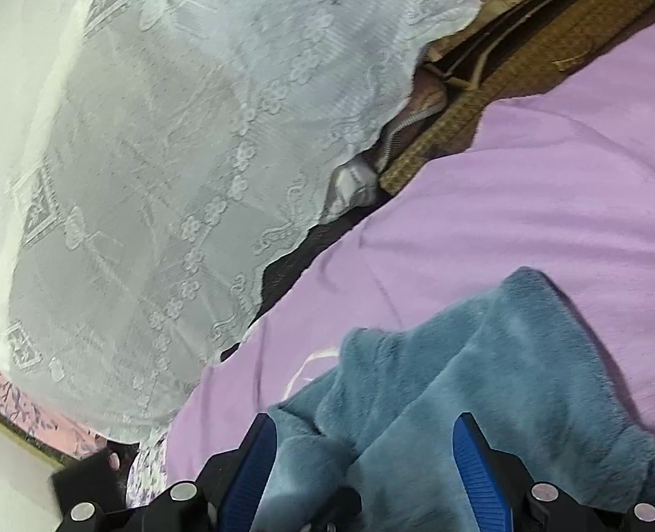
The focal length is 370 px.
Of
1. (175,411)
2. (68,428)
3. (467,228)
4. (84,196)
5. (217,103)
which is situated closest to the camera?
(467,228)

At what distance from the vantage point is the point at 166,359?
2.460 feet

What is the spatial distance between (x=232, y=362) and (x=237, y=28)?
50.0cm

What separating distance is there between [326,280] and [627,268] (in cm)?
31.7

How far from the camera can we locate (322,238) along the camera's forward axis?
0.603 metres

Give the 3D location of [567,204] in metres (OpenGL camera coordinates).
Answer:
(0.140, 0.043, -0.182)

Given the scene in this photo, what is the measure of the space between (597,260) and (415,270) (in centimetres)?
14.8

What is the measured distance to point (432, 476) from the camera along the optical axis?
6.32 inches

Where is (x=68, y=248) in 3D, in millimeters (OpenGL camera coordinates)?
(-537, 62, -622)

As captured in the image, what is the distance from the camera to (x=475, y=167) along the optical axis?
0.267 meters

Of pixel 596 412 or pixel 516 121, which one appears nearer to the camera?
pixel 596 412

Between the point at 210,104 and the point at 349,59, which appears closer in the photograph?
the point at 349,59

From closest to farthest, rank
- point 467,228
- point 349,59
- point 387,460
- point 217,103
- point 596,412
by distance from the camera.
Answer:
1. point 596,412
2. point 387,460
3. point 467,228
4. point 349,59
5. point 217,103

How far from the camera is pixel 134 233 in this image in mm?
614

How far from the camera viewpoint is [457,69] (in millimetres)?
437

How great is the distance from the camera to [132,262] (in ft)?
2.102

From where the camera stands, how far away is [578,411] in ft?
0.378

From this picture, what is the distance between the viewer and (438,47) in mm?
413

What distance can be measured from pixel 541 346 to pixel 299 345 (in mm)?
297

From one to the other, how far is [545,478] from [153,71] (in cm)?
64.4

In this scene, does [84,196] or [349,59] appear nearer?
[349,59]

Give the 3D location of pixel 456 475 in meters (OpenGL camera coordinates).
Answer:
(0.062, -0.101, -0.149)

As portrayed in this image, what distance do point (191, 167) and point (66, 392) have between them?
0.764 m
